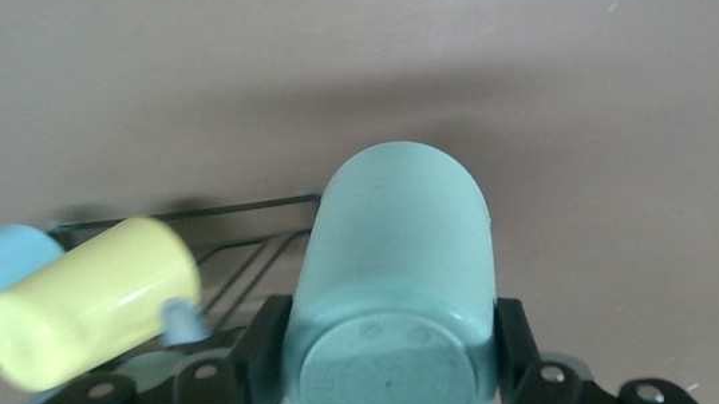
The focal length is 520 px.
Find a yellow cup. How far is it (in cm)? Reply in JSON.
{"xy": [85, 309], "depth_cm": 27.5}
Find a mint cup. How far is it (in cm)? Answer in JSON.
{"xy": [391, 360], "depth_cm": 12.7}
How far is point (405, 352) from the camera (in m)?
0.126
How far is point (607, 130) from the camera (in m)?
0.387
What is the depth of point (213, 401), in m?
0.104
